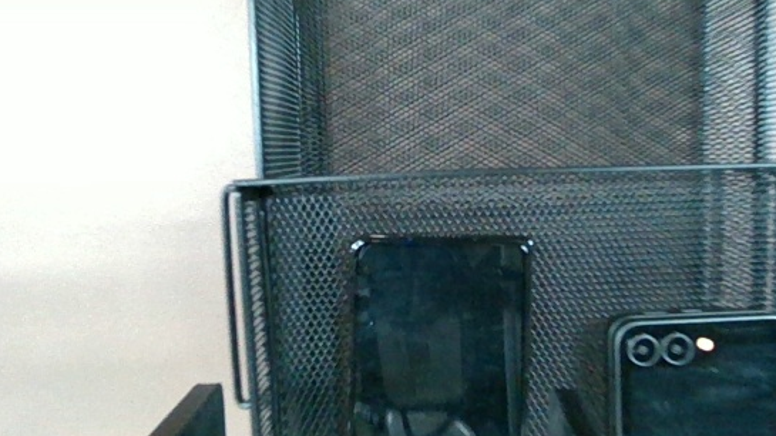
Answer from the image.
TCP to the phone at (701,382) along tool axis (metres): 0.047
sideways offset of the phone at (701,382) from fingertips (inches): right: 4.6
